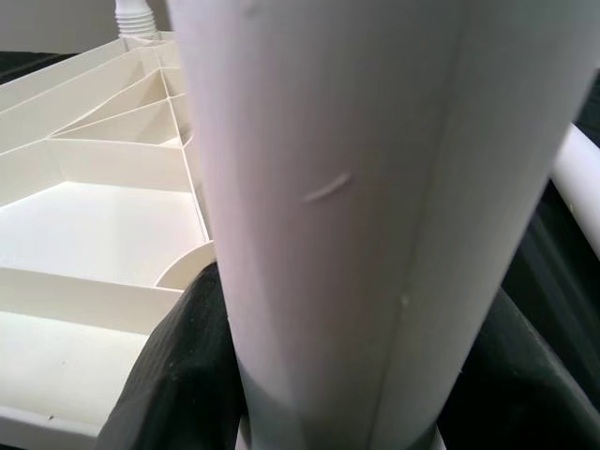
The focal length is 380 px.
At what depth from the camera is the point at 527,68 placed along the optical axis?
0.04 meters

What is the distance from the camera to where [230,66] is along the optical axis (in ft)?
0.15

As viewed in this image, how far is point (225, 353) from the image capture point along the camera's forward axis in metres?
0.06

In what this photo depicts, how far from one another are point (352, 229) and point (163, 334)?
3.5 centimetres

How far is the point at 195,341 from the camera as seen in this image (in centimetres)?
5.7

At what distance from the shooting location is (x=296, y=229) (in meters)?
0.05

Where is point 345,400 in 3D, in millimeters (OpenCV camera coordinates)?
(7, 26, 55)

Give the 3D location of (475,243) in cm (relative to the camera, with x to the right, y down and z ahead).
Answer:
(2.5, 0.3, 5.5)

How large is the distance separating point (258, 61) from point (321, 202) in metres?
0.02

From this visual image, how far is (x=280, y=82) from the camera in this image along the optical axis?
45 mm

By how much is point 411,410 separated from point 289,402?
0.060 ft

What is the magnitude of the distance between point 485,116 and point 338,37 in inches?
0.78

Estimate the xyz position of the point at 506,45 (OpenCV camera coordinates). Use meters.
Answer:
(0.023, -0.019, 0.041)

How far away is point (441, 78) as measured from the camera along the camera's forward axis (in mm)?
42

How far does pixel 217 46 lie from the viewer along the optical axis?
0.150 ft

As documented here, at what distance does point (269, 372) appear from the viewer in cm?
5.7

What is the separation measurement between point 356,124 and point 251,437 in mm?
57

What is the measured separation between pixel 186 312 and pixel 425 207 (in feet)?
0.13
